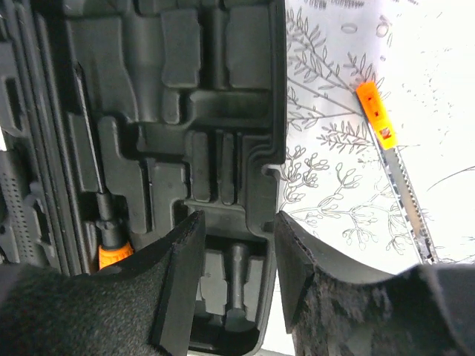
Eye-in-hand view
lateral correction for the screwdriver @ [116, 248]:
left
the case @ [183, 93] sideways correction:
3.1 cm to the left
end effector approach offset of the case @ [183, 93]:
5.8 cm
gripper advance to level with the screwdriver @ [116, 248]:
1.4 cm
